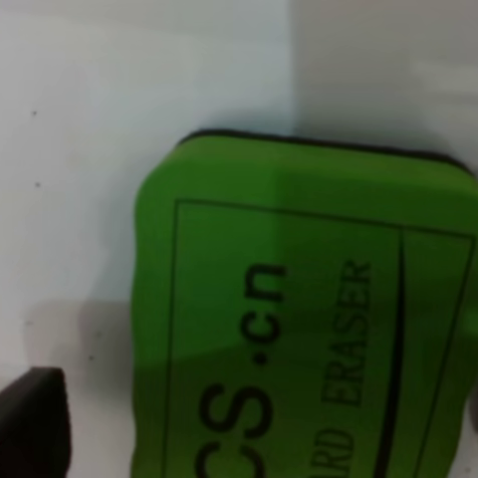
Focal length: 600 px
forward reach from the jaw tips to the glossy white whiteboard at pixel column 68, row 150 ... 2.1 cm
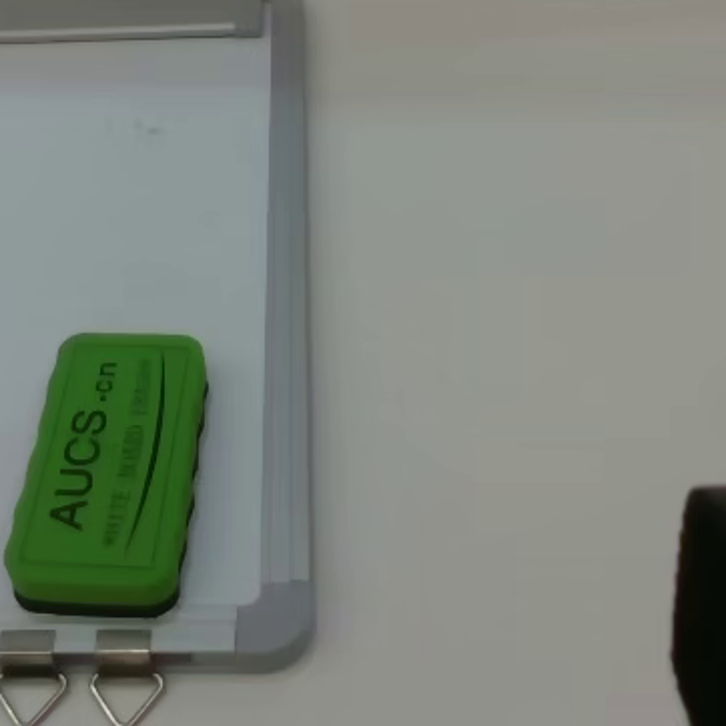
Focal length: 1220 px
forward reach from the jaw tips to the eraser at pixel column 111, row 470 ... 26.3 cm
